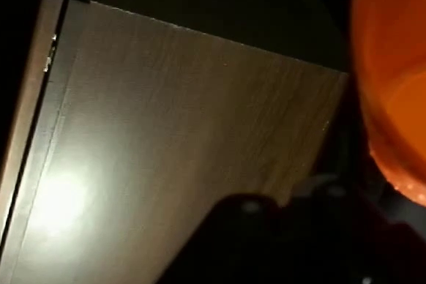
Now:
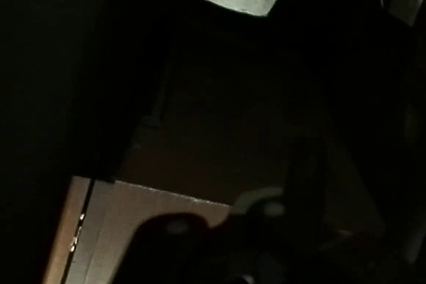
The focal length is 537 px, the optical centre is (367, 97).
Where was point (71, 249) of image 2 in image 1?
[45, 70]
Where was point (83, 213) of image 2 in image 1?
[56, 33]
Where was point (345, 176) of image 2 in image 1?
[317, 15]
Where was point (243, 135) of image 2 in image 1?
out of view
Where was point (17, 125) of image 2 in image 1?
out of view
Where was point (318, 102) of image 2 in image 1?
out of view
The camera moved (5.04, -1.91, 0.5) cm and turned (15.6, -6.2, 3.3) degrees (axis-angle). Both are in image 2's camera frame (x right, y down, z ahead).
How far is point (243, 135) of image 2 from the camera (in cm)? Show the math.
Match in image 1: out of view, so can't triangulate
Depth by eye ≈ 88.0 cm
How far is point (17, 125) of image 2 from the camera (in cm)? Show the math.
Match in image 1: out of view, so can't triangulate
Depth by eye ≈ 147.5 cm
